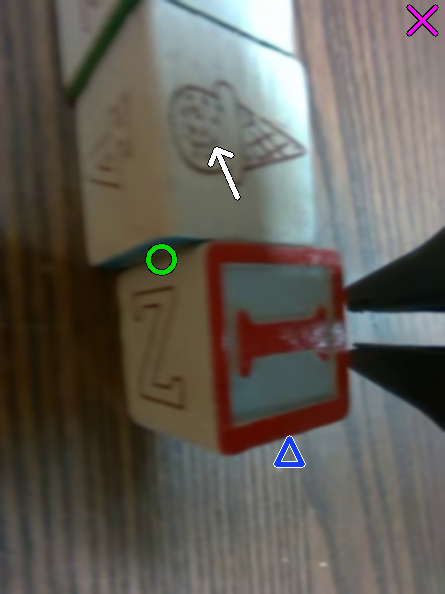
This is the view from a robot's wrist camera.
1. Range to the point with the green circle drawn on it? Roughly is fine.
Around 6 cm.
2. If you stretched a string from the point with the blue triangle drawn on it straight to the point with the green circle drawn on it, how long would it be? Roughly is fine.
Somewhere around 7 cm.
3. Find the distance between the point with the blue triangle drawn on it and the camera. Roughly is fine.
Close to 10 cm.
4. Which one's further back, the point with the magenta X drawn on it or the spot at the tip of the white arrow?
That's the point with the magenta X drawn on it.
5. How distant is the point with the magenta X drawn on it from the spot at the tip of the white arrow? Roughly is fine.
About 15 cm, straight-line.
